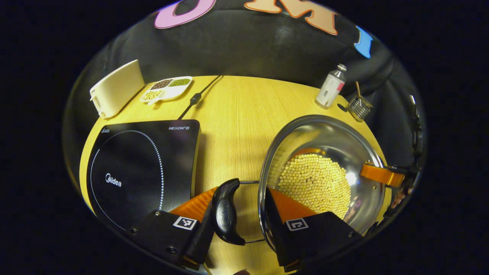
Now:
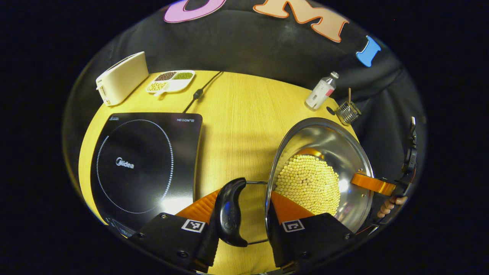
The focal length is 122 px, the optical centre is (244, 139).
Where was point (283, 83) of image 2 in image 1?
[288, 83]
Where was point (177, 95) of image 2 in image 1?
[173, 103]
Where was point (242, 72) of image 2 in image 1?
[243, 75]
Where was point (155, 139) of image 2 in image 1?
[144, 151]
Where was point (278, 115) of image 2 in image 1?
[289, 116]
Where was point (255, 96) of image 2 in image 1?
[261, 97]
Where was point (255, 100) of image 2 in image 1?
[262, 102]
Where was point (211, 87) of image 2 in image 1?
[210, 91]
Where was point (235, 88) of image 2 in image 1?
[237, 90]
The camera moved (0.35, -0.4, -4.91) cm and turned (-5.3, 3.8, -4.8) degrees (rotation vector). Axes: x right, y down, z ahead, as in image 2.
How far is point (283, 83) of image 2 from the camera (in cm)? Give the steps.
In image 1: (288, 83)
Lens distortion: too large to triangulate
Depth ≈ 44.2 cm
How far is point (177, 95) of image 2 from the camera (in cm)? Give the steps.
In image 1: (173, 103)
Lens distortion: too large to triangulate
Depth ≈ 28.9 cm
